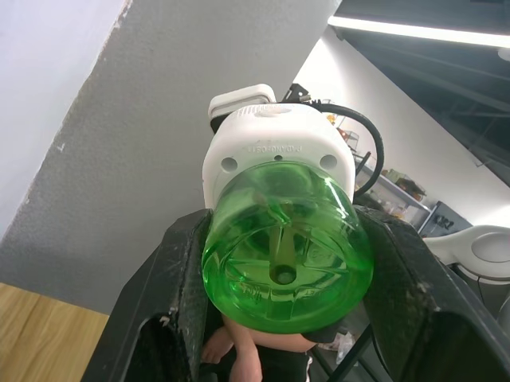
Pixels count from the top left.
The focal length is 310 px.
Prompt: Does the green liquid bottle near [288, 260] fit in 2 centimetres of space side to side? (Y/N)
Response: N

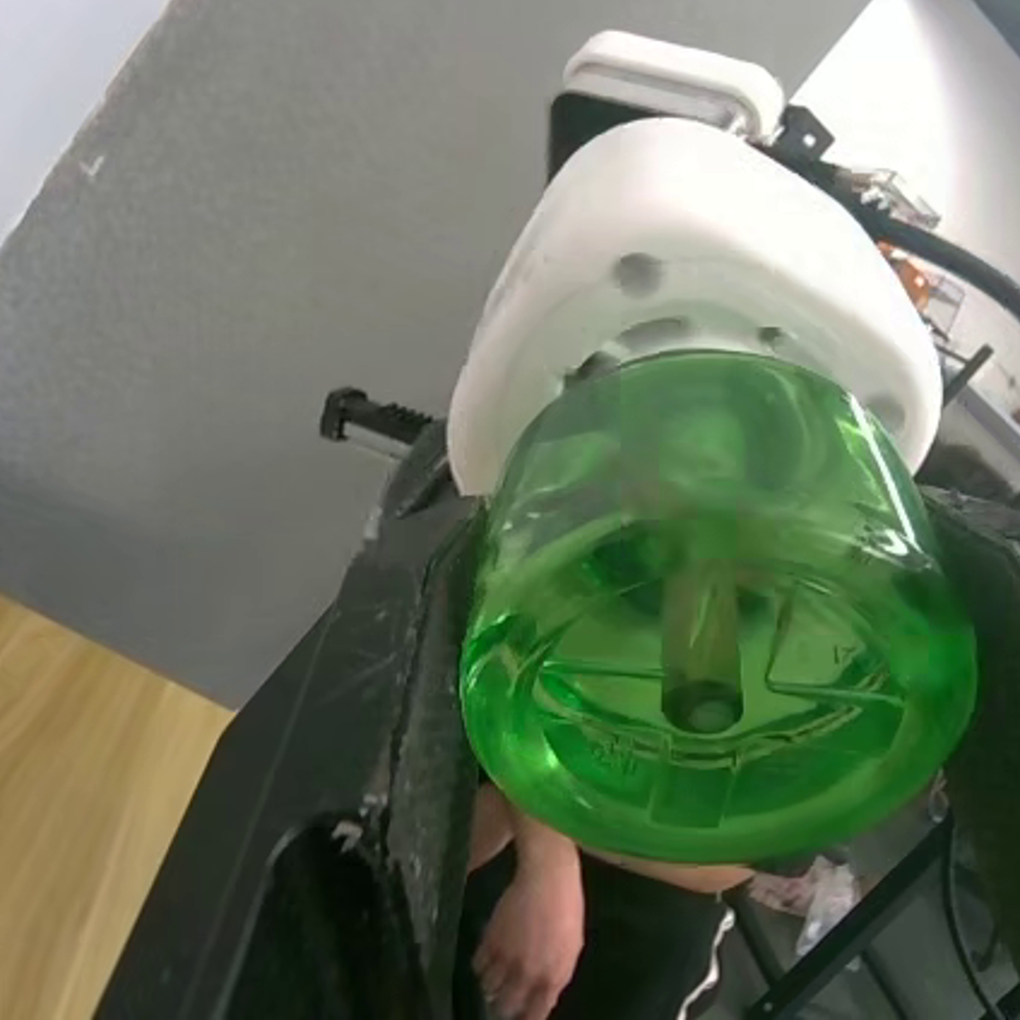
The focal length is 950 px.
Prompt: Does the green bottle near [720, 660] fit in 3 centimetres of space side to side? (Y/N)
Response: N

